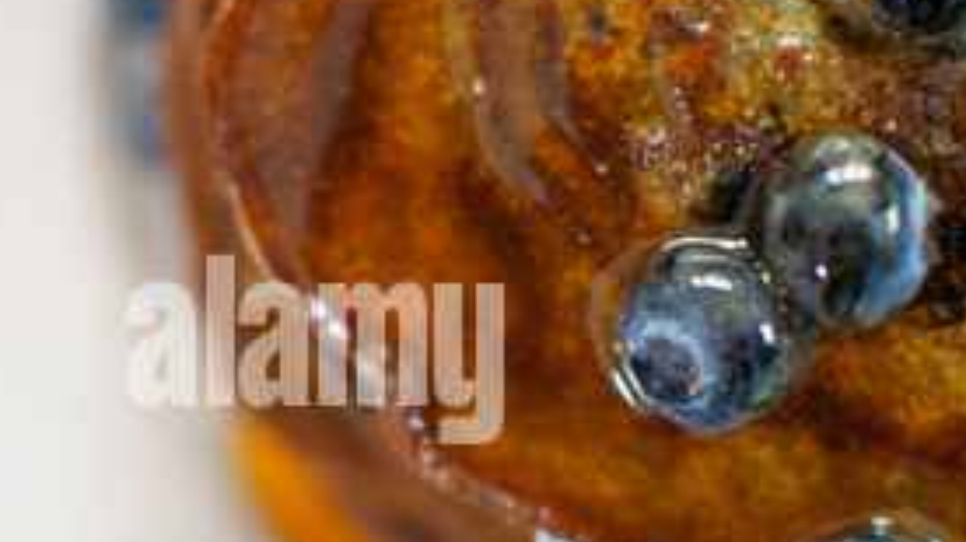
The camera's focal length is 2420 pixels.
> Could you tell me how long the blueberry cluster at (775, 284) is in the real world? A rough figure will do. Say it as you would aloud.
two centimetres
